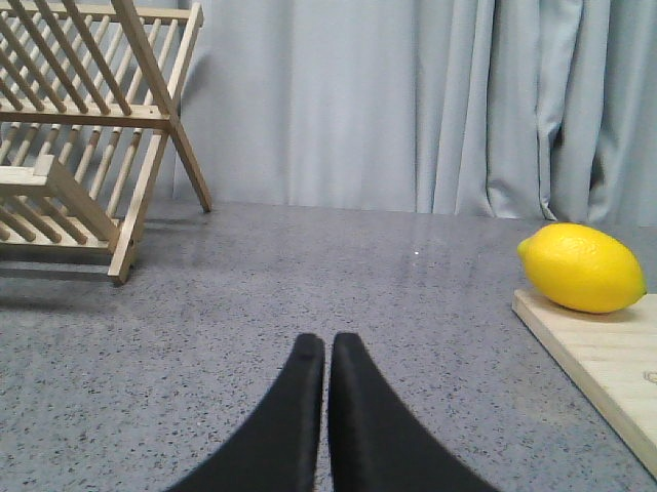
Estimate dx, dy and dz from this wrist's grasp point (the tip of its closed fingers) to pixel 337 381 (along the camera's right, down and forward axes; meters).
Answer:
(0.002, -0.004, -0.023)

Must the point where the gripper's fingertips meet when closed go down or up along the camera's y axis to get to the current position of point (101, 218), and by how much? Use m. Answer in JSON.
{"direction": "up", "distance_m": 0.038}

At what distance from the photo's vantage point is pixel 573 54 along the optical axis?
2.260ft

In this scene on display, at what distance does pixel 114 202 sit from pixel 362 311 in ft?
0.902

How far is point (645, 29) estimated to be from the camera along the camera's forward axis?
675 millimetres

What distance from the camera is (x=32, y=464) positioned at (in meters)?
0.242

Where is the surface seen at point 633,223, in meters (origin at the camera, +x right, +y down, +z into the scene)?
(0.456, -0.002, 0.765)

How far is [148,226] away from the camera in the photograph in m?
0.633

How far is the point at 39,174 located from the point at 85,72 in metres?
0.169

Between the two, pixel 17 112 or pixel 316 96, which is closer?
pixel 17 112

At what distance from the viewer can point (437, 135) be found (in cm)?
74.0

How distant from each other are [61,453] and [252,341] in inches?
5.47

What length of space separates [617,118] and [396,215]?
33.4 cm

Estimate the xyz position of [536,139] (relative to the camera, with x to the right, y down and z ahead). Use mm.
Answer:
(289, -119, 711)

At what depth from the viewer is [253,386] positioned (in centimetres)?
31.1

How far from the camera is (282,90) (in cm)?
74.4

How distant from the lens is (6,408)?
28.2 centimetres

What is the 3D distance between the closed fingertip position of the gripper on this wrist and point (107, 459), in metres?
0.188

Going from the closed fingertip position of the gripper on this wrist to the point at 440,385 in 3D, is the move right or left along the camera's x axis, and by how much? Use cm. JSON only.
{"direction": "right", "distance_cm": 7.1}

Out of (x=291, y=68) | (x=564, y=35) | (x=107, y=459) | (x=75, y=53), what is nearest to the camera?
(x=107, y=459)

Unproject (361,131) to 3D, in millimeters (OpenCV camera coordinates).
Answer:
(48, -138, 743)

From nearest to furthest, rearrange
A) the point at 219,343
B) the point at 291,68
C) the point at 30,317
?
the point at 219,343 < the point at 30,317 < the point at 291,68

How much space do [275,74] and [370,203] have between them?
235 mm

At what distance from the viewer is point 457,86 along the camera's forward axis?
70.8cm

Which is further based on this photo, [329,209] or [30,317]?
[329,209]

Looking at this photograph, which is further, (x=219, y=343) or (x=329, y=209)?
(x=329, y=209)

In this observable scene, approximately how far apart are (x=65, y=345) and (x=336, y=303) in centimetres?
20.5
